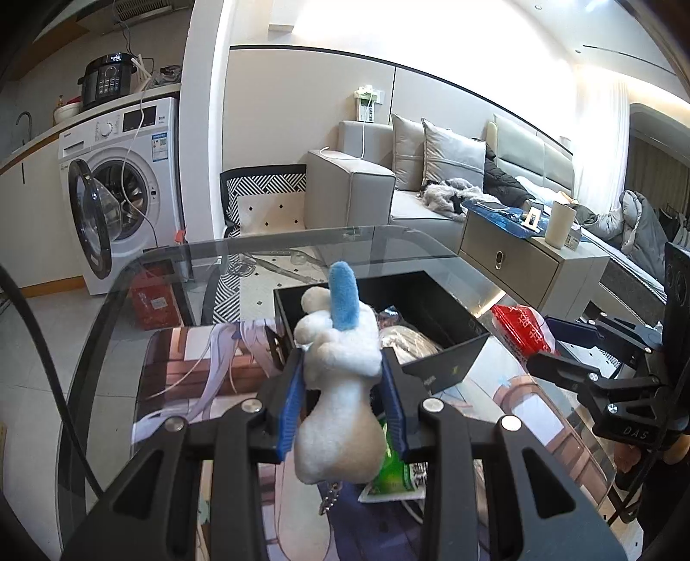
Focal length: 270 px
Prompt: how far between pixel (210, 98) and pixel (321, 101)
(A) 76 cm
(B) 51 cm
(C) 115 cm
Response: A

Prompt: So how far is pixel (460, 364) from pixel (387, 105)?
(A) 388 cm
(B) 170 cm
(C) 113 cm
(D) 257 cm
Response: B

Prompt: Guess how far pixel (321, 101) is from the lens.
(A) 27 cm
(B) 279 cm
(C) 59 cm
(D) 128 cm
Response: D

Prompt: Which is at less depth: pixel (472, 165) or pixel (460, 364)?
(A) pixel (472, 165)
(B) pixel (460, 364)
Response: B

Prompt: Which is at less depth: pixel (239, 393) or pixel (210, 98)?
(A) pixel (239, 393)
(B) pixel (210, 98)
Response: A

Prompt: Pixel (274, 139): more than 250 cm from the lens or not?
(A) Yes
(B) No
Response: B

